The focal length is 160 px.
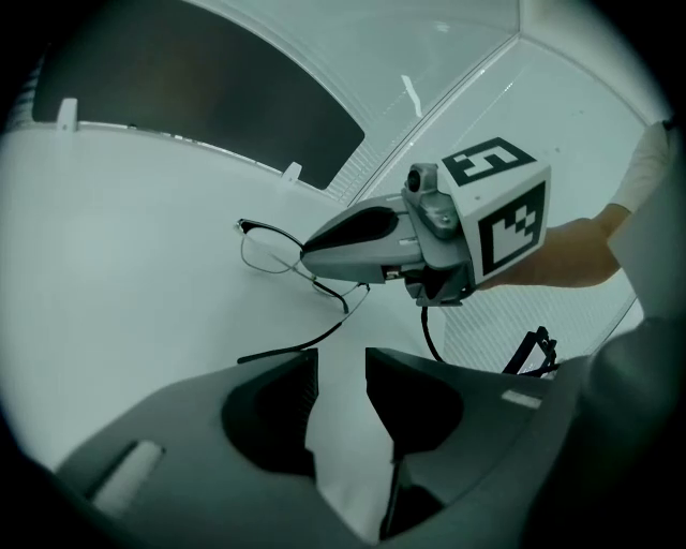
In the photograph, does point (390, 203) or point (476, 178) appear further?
point (390, 203)

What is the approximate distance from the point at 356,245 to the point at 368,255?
0.054ft

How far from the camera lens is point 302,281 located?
7.14 inches

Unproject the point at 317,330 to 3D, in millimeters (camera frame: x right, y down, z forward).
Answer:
(-23, 57, 149)

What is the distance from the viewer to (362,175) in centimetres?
60.5

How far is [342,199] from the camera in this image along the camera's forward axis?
0.66 meters

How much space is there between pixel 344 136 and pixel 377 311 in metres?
0.48

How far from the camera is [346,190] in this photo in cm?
62.3

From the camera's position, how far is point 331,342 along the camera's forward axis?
0.15 m

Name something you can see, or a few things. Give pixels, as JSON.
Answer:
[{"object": "dark panel", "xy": [214, 107]}]

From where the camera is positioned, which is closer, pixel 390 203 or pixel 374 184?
pixel 390 203

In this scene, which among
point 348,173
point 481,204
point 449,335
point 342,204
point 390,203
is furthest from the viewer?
point 342,204

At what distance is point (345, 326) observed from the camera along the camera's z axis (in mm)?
179

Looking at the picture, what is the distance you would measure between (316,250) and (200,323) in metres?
0.10

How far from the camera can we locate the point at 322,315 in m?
0.17

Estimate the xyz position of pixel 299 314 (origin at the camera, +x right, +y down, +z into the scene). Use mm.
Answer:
(-40, 40, 146)

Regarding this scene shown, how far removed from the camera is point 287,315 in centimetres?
13.6

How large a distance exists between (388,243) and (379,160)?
0.66 metres
